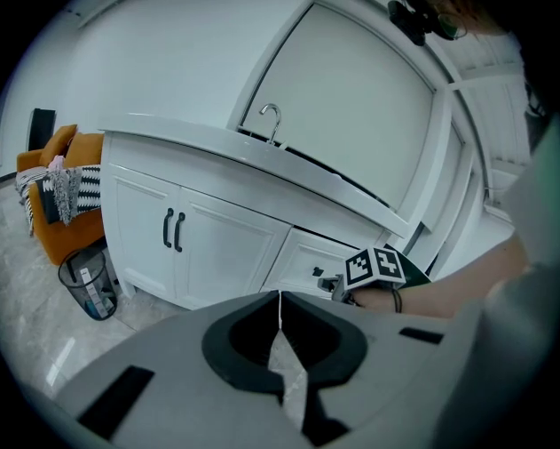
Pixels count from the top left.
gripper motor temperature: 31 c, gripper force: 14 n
<question>Looking at this photo, what's the depth of the point @ x=315, y=262 (m)? Tell me briefly.</question>
<answer>The point @ x=315, y=262 is at a depth of 0.394 meters.</answer>
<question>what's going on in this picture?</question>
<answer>a wide view from a gripper shows a bright room with white cabinets, a sink tap, a wire bin, an orange sofa and someone's arm reaching in from the right.</answer>
<question>How far off is the spot at pixel x=400, y=204 from the point @ x=315, y=262 (m)? Answer in a sentence.</question>
<answer>A string stretched from the point @ x=315, y=262 to the spot at pixel x=400, y=204 would measure 1.352 meters.</answer>
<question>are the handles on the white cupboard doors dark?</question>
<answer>yes, they're dark.</answer>
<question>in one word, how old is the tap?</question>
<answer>unknown</answer>
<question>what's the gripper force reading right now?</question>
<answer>14 n</answer>
<question>what is distance between the spot at pixel x=381, y=198 and the spot at pixel x=237, y=187
I need it in m. Answer in a sentence.</question>
<answer>The estimated distance from the spot at pixel x=237, y=187 to the spot at pixel x=381, y=198 is 1.277 meters.</answer>
